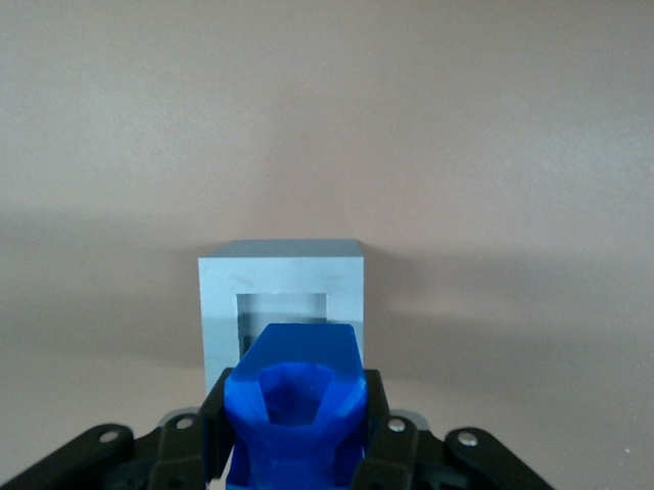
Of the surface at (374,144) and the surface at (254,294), the surface at (254,294) is higher.
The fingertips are 14cm off the tabletop.
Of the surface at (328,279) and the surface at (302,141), the surface at (302,141) is lower.
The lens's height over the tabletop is 29cm.
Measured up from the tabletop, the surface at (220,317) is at 8cm.
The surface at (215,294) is 8cm above the tabletop.
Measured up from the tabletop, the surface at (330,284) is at 8cm.
